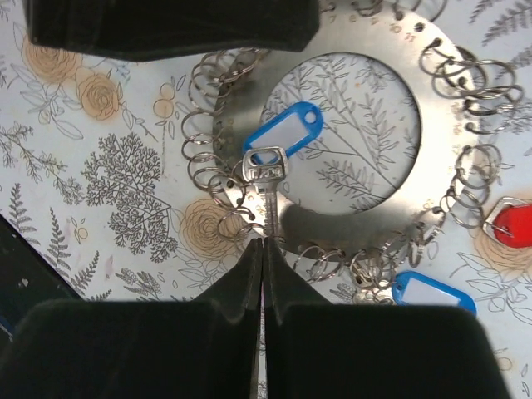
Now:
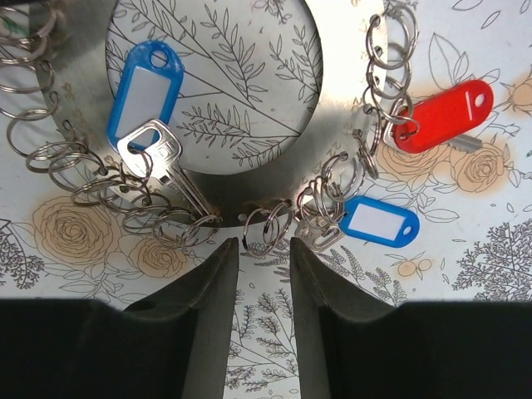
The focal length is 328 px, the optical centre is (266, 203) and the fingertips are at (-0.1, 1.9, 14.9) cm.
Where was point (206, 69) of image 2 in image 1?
[352, 136]
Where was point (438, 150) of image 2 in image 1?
out of view
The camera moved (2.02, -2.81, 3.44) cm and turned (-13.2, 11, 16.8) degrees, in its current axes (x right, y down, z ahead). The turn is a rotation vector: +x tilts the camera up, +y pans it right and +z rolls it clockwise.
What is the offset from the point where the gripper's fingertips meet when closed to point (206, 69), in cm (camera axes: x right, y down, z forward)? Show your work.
Same point in image 1: (352, 136)
Lens distortion: small
With the camera's turn undone = (352, 136) rotated by (13.2, -11, -16.8) degrees = (257, 41)
Disparity in x = 257 - 206 = 51 px
Pixels from centre = 257 - 266 = -9 px
Depth = (focal length * move right - pixels from centre * move ahead) / disparity = (328 * 2.02 - (-9) * 3.44) / 51 = (662.56 - (-30.96)) / 51 = 693.52 / 51 = 13.6 cm
Right of the camera = (x - centre x) * depth / focal length = (206 - 266) * 13.6 / 328 = -2.5 cm
Down from the camera = (y - centre y) * depth / focal length = (69 - 203) * 13.6 / 328 = -5.6 cm
From the fingertips = (right, down, depth) - fingertips = (-2.5, -5.6, 13.6) - (-0.1, 1.9, 14.9) = (-2.4, -7.5, -1.3) cm
Is that point where the fingertips would close? no
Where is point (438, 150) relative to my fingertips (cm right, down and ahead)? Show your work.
Same point in image 1: out of view, so can't triangulate
Estimated depth ≈ 16.1 cm
Right of the camera = (x - centre x) * depth / focal length = (438 - 266) * 16.1 / 328 = 8.4 cm
Down from the camera = (y - centre y) * depth / focal length = (150 - 203) * 16.1 / 328 = -2.6 cm
From the fingertips = (right, down, depth) - fingertips = (8.4, -2.6, 16.1) - (-0.1, 1.9, 14.9) = (8.5, -4.5, 1.2) cm
Is that point where the fingertips would close? no
